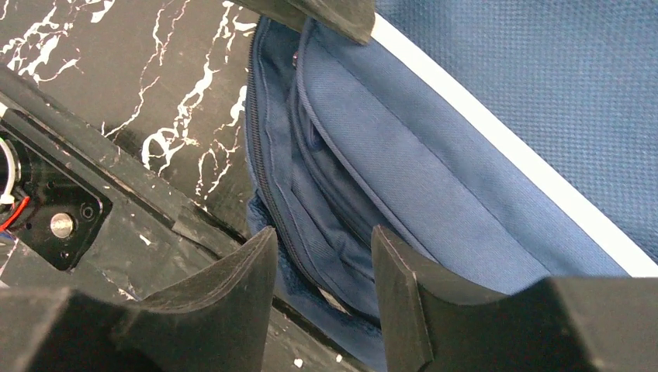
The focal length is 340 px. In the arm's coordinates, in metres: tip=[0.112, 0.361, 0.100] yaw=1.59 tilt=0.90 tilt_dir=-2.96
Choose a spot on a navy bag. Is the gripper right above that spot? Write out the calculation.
Navy bag: at (462, 132)
Going straight down, the gripper lands at: (324, 223)
Error right in the image ≈ 0.064 m
Error up in the image ≈ 0.042 m
Image right, in the arm's axes = (cos(yaw), sin(yaw)) = (cos(1.59), sin(1.59)) = (-0.019, 1.000)
Image up, in the arm's axes = (-sin(yaw), cos(yaw)) = (-1.000, -0.019)
Move = error right × image right + error up × image up = 0.064 × (-0.019, 1.000) + 0.042 × (-1.000, -0.019) = (-0.043, 0.063) m
Target = tip + move = (0.112, 0.361) + (-0.043, 0.063) = (0.069, 0.424) m
Length of the move = √((-0.043)² + 0.063²) = 0.076 m
Lined up (within 0.02 m)? 0.076 ≥ 0.02, so no
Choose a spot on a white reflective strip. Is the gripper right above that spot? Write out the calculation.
White reflective strip: at (636, 263)
Going straight down, the gripper lands at: (324, 223)
Error right in the image ≈ 0.126 m
Error up in the image ≈ -0.010 m
Image right, in the arm's axes = (cos(yaw), sin(yaw)) = (cos(1.59), sin(1.59)) = (-0.019, 1.000)
Image up, in the arm's axes = (-sin(yaw), cos(yaw)) = (-1.000, -0.019)
Move = error right × image right + error up × image up = 0.126 × (-0.019, 1.000) + (-0.010) × (-1.000, -0.019) = (0.008, 0.126) m
Target = tip + move = (0.112, 0.361) + (0.008, 0.126) = (0.120, 0.487) m
Length of the move = √(0.008² + 0.126²) = 0.126 m
Lined up (within 0.02 m)? 0.126 ≥ 0.02, so no
